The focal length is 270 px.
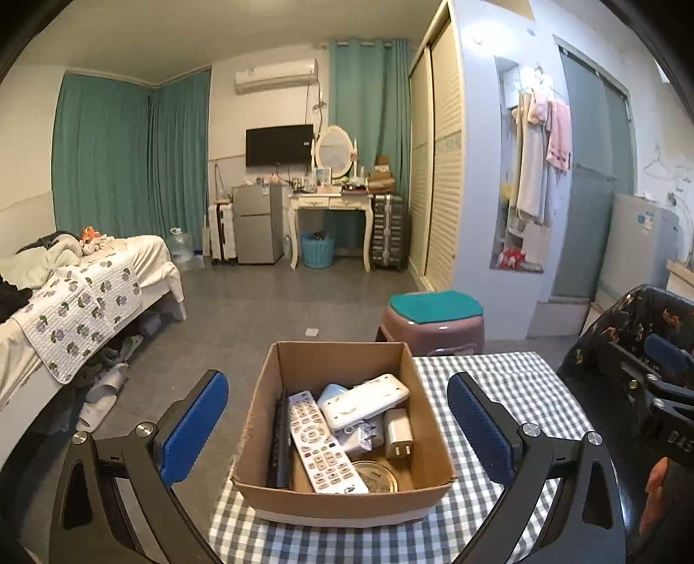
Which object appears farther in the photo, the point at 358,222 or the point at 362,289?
the point at 358,222

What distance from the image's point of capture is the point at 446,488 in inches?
6.43

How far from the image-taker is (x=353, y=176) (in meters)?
2.503

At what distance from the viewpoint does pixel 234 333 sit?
4.967ft

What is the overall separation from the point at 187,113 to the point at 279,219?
2.007 m

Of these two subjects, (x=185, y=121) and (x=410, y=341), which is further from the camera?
(x=185, y=121)

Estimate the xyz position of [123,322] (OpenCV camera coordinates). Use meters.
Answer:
(-1.066, 0.124, 1.017)

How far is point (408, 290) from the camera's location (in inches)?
84.55

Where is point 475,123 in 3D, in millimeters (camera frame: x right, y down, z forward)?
(668, -835, 956)

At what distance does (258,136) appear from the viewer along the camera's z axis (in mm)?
2426

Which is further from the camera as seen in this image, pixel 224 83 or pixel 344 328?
pixel 224 83

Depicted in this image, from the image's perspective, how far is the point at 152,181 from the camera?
272.2 centimetres

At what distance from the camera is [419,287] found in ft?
7.109

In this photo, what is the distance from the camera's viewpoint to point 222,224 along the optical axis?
8.284 feet

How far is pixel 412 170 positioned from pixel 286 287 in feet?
5.530

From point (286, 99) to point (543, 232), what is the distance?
2736 millimetres

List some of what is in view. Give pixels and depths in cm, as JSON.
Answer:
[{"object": "gold tin lid", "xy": [374, 475], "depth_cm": 25.4}, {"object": "white remote", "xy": [323, 442], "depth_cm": 28.6}, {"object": "cardboard box", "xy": [342, 498], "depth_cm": 16.1}, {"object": "white plug adapter", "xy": [398, 434], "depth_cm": 28.4}, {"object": "black remote", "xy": [279, 438], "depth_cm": 28.3}]

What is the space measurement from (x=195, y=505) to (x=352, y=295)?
1.715m
